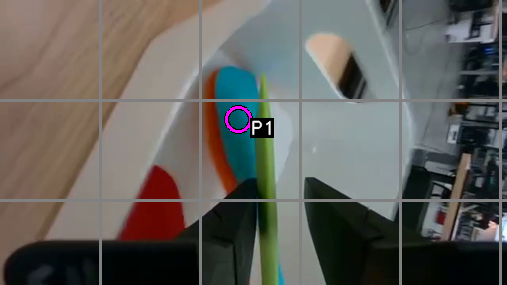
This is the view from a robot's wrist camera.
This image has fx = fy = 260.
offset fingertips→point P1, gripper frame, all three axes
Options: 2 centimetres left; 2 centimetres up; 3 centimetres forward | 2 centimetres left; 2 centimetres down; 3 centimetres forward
2 centimetres left; 2 centimetres up; 3 centimetres forward
